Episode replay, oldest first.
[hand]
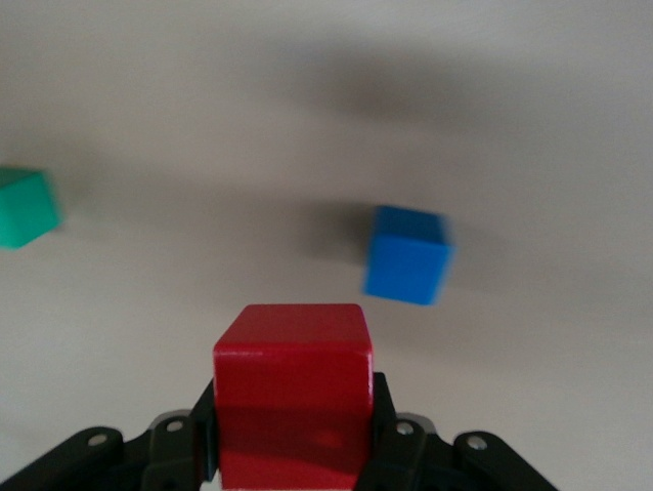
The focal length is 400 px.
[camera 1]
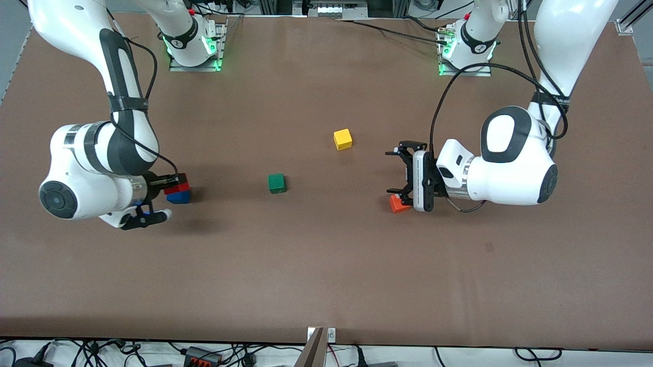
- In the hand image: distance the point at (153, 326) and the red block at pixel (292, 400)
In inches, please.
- 12.2 in.
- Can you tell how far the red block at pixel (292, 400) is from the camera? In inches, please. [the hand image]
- 5.0 in.
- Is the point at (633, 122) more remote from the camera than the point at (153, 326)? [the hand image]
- Nope.
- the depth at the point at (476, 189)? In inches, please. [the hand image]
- 10.9 in.
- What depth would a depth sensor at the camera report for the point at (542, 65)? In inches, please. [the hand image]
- 9.2 in.
